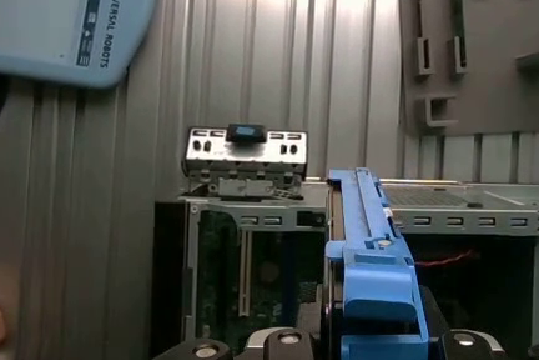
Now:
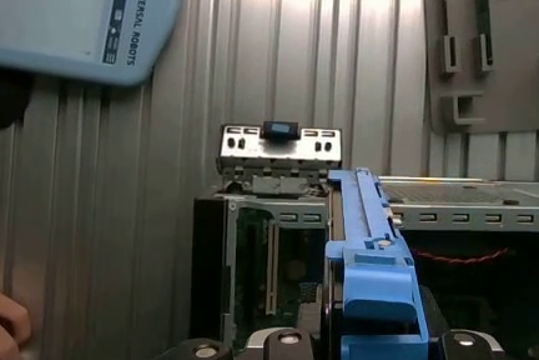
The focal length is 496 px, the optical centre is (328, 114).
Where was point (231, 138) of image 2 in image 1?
[197, 140]
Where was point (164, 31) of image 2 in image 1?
[137, 34]
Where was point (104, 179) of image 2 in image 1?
[79, 181]
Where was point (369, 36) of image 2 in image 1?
[345, 39]
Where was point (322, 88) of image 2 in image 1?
[297, 90]
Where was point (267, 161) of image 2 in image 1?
[232, 164]
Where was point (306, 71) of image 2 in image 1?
[281, 74]
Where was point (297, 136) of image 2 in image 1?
[263, 139]
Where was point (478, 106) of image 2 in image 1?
[452, 109]
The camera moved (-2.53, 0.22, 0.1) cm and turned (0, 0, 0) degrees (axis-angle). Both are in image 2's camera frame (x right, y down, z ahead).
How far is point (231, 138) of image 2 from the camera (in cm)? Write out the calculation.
Same point in image 1: (197, 140)
Lens distortion: small
Corrected for the turn = (197, 140) rotated by (0, 0, 0) degrees = (197, 140)
Disparity in x = 197 - 231 = -34 px
Pixels from centre = 197 - 328 = -131 px
Depth = (focal length * move right - pixels from centre * move ahead) / disparity = (496 * (-2.53) - (-131) * 0.1) / (-34) = (-1254.88 - (-13.1)) / (-34) = -1241.78 / (-34) = 36.5 cm
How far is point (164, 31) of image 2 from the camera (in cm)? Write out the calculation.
Same point in image 1: (137, 34)
Lens distortion: small
Corrected for the turn = (137, 34) rotated by (0, 0, 0) degrees = (137, 34)
Disparity in x = 137 - 164 = -27 px
Pixels from centre = 137 - 328 = -191 px
Depth = (focal length * move right - pixels from centre * move ahead) / disparity = (496 * (-2.53) - (-191) * 0.1) / (-27) = (-1254.88 - (-19.1)) / (-27) = -1235.78 / (-27) = 45.8 cm
